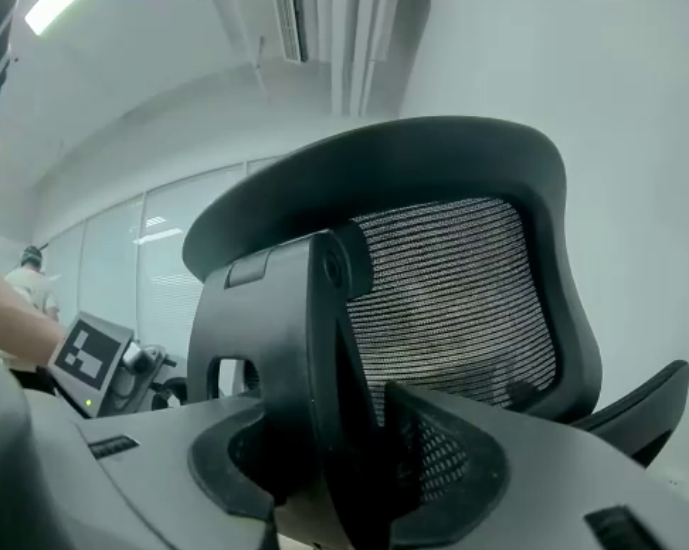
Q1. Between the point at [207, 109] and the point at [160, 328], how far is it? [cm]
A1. It's about 213.4 cm.

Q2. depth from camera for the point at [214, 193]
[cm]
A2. Close to 158.9 cm.

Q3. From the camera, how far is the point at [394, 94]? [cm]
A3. 161.6 cm, roughly.

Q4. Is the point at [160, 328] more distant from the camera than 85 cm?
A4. yes

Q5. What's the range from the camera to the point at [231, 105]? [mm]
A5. 1675 mm, roughly.

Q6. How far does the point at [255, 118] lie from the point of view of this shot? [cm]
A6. I'd estimate 167.4 cm.

